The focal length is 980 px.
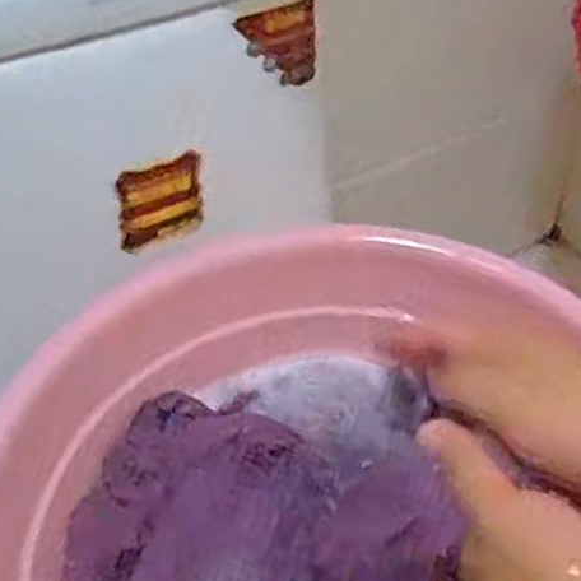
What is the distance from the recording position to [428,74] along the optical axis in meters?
1.128

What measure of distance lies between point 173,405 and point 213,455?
0.039 metres

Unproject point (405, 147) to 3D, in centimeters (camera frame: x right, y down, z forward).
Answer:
(14.1, -17.5, 117.6)

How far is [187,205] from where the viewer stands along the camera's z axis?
2.237 ft

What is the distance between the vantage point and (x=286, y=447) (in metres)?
0.586

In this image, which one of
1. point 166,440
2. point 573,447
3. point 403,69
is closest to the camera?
point 573,447

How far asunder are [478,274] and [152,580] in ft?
0.854

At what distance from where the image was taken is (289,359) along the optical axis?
0.645 m

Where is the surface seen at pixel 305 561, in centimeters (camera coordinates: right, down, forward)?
(0.9, 14.3, 54.4)

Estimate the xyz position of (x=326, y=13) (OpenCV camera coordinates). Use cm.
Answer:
(4.0, -30.7, 105.7)

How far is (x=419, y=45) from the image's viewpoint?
1.103 meters

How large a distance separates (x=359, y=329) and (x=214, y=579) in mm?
180

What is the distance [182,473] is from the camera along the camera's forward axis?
573mm

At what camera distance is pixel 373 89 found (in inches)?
44.64

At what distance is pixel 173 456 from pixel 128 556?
5.9cm

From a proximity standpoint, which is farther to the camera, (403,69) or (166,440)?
(403,69)

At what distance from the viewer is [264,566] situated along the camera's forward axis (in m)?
0.546

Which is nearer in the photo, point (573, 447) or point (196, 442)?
point (573, 447)

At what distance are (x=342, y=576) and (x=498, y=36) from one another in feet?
2.476

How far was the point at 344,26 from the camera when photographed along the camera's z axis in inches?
42.41

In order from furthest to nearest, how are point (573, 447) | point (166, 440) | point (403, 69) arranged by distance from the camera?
1. point (403, 69)
2. point (166, 440)
3. point (573, 447)

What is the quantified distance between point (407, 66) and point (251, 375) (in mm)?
593

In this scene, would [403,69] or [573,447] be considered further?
[403,69]
